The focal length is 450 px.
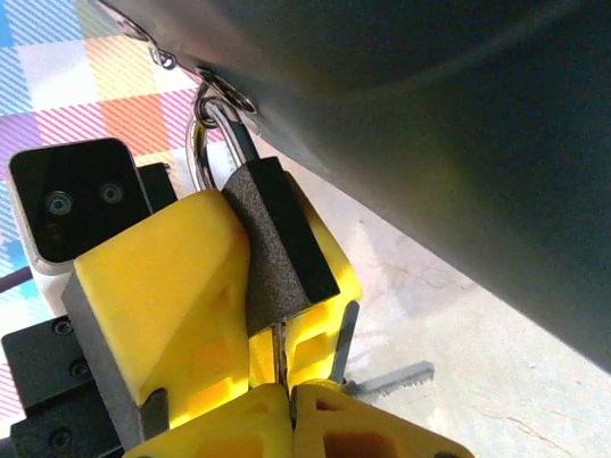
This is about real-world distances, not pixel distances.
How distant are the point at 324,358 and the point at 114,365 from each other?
5.8 cm

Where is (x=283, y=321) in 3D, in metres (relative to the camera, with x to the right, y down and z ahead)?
(-0.005, 0.019, 0.093)

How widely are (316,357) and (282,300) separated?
4.0cm

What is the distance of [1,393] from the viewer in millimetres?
644

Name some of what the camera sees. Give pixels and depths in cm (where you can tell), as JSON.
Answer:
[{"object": "box", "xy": [439, 100]}, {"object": "padlock", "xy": [281, 249], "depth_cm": 8.5}]

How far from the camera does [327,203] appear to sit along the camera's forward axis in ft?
1.203

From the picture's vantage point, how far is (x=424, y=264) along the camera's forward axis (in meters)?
0.258

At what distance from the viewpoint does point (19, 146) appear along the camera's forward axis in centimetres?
61.5

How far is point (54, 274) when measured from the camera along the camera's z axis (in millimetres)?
151

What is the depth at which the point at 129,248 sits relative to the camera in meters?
0.087

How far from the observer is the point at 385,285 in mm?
307

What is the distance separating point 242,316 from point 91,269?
32 millimetres

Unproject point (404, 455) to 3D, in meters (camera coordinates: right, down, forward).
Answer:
(0.014, 0.032, 0.062)

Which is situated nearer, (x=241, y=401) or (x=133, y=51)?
(x=241, y=401)

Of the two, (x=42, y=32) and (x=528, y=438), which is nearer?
(x=528, y=438)

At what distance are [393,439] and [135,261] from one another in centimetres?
5.6

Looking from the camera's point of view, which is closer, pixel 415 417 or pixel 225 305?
pixel 225 305

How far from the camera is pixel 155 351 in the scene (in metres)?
0.082
